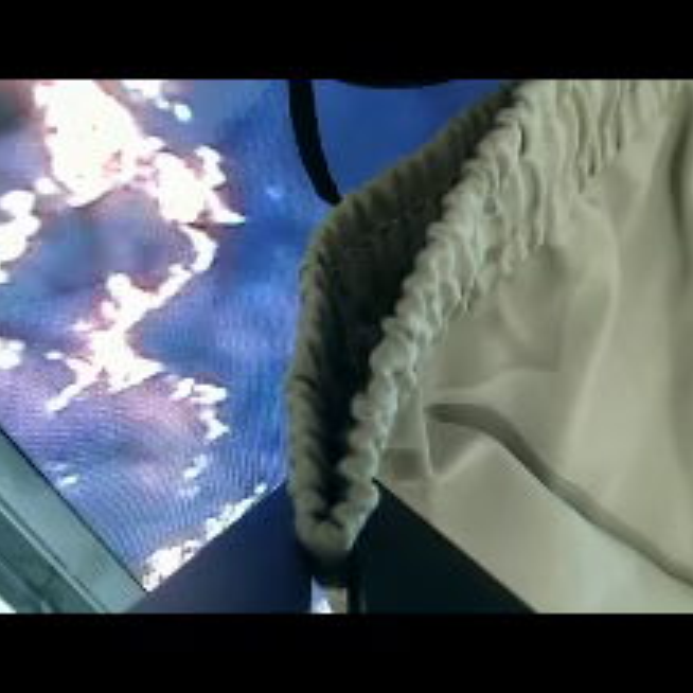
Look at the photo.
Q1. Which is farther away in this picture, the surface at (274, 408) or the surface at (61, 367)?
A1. The surface at (274, 408)

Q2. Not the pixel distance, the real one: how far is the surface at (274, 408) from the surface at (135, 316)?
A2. About 45 mm

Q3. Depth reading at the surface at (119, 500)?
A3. About 188 mm

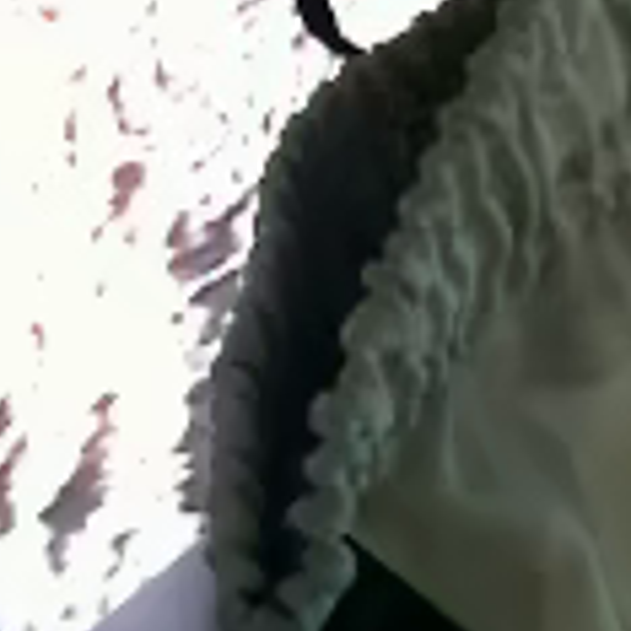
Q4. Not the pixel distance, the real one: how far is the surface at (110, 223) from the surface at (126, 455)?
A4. About 37 mm

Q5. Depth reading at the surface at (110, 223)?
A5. About 186 mm

